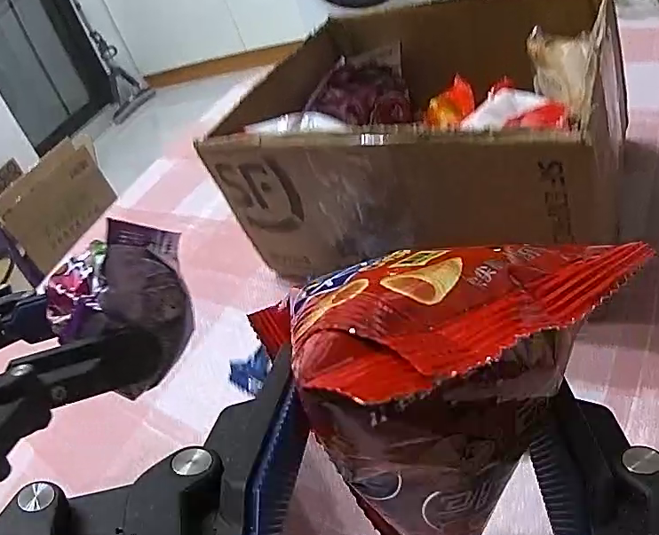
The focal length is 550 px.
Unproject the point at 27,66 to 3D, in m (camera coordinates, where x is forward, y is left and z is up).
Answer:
(2.520, 1.708, 1.044)

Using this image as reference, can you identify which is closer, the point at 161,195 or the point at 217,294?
the point at 217,294

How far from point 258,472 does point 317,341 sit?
0.025 m

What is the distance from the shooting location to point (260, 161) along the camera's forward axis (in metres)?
0.301

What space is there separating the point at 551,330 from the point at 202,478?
6.0cm

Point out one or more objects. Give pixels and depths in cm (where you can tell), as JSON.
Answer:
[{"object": "purple bag", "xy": [123, 285]}, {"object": "red chip bag", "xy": [442, 365], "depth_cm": 8.0}, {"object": "box", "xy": [432, 178], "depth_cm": 24.4}]

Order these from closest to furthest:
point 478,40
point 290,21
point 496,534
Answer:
1. point 496,534
2. point 478,40
3. point 290,21

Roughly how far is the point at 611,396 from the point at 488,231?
10.2 cm

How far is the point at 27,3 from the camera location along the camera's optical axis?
2.413 m

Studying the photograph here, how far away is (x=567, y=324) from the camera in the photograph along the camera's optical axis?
8.3cm

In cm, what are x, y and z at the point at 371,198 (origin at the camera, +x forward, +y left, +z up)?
(27.6, -2.1, 3.5)

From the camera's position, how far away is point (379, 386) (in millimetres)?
81

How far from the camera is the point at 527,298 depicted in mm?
89

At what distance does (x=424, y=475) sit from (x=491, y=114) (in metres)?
0.217

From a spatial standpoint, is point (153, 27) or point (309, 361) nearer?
point (309, 361)

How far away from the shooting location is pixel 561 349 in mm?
86

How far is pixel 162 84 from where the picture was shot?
2.973 m

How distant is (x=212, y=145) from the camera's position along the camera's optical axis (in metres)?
0.313
